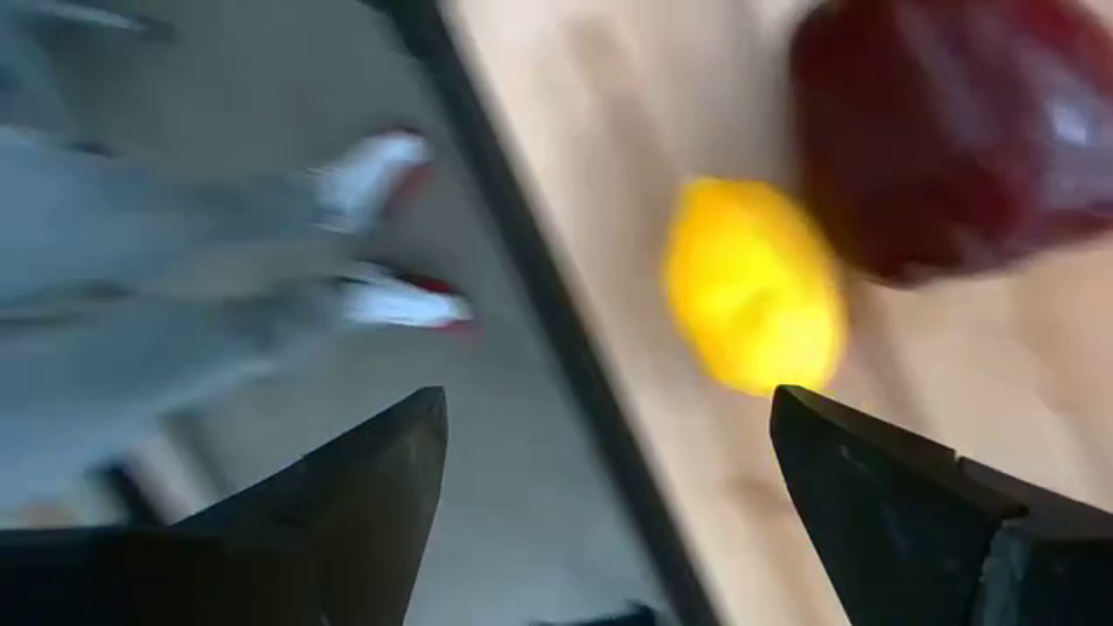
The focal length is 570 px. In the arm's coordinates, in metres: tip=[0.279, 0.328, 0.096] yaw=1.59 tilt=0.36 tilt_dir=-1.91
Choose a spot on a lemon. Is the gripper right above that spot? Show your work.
Lemon: at (752, 287)
Spot straight below the gripper: (674, 334)
Error right in the image ≈ 0.020 m
Error up in the image ≈ 0.016 m
Image right, in the arm's axes = (cos(yaw), sin(yaw)) = (cos(1.59), sin(1.59)) = (-0.019, 1.000)
Image up, in the arm's axes = (-sin(yaw), cos(yaw)) = (-1.000, -0.019)
Move = error right · image right + error up · image up = 0.020 · (-0.019, 1.000) + 0.016 · (-1.000, -0.019) = (-0.016, 0.020) m
New position = tip + move = (0.279, 0.328) + (-0.016, 0.020) = (0.263, 0.348) m
Length of the move = √((-0.016)² + 0.020²) = 0.026 m
Lined up (within 0.02 m)? 0.026 ≥ 0.02, so no
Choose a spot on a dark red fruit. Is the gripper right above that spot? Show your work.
Dark red fruit: at (948, 131)
Spot straight below the gripper: (674, 334)
Error right in the image ≈ 0.058 m
Error up in the image ≈ 0.054 m
Image right, in the arm's axes = (cos(yaw), sin(yaw)) = (cos(1.59), sin(1.59)) = (-0.019, 1.000)
Image up, in the arm's axes = (-sin(yaw), cos(yaw)) = (-1.000, -0.019)
Move = error right · image right + error up · image up = 0.058 · (-0.019, 1.000) + 0.054 · (-1.000, -0.019) = (-0.055, 0.057) m
New position = tip + move = (0.279, 0.328) + (-0.055, 0.057) = (0.224, 0.385) m
Length of the move = √((-0.055)² + 0.057²) = 0.079 m
Lined up (within 0.02 m)? 0.079 ≥ 0.02, so no
